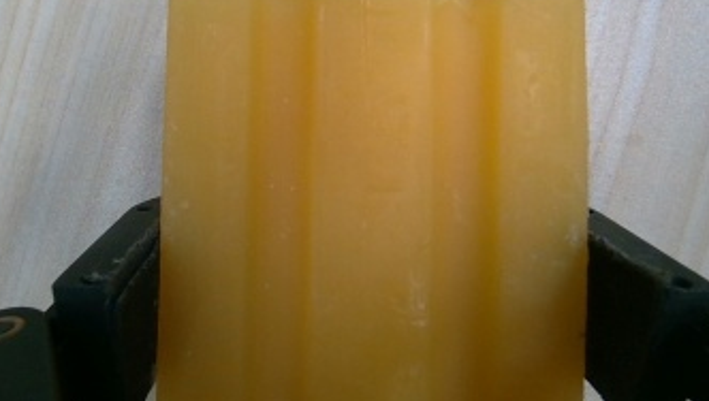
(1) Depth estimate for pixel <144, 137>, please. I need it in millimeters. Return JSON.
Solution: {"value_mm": 106}
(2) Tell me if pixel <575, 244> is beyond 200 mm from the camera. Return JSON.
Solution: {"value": false}
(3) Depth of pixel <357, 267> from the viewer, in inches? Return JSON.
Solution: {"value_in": 2.7}
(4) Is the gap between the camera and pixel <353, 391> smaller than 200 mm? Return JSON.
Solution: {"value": true}
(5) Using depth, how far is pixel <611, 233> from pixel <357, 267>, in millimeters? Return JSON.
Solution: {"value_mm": 44}
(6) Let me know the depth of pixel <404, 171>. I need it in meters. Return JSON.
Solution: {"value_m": 0.070}
